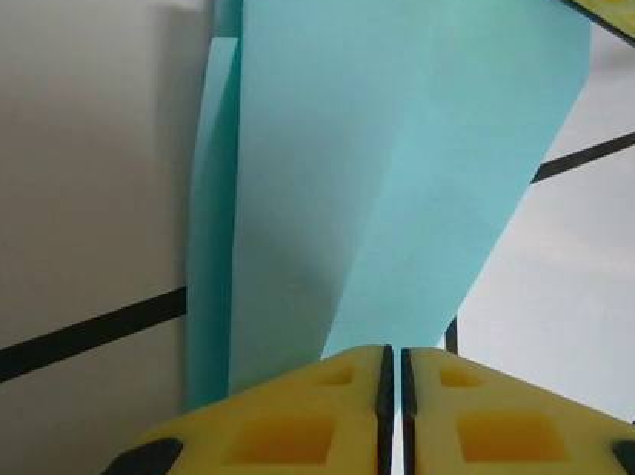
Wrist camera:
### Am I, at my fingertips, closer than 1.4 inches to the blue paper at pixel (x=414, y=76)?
no

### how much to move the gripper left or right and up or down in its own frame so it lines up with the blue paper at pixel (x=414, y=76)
0.1 inches right and 1.4 inches up

